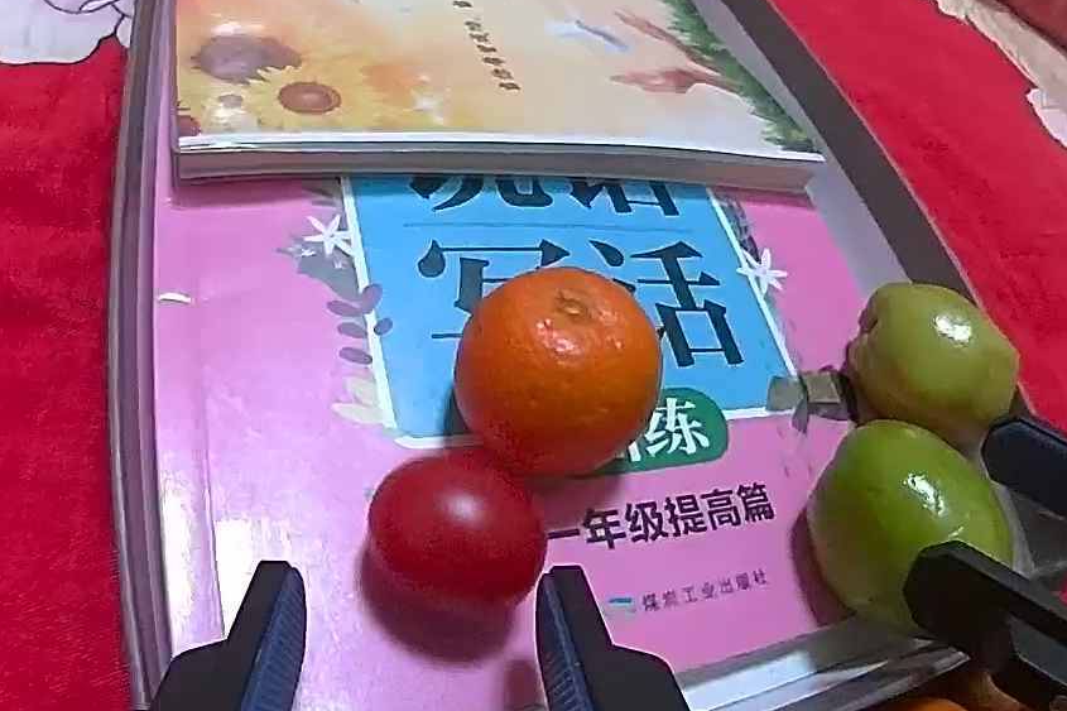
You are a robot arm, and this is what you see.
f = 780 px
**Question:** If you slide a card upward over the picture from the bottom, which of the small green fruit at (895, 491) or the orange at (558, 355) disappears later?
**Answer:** the orange

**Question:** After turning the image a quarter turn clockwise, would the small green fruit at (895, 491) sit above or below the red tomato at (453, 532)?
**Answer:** below

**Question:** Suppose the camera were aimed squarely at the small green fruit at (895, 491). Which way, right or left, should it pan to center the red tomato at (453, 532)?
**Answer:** left

